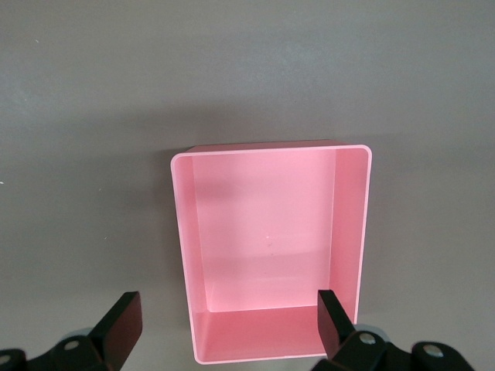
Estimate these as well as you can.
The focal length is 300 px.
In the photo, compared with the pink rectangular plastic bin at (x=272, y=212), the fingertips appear lower.
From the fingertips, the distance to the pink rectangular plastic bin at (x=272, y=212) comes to 12.7 in.
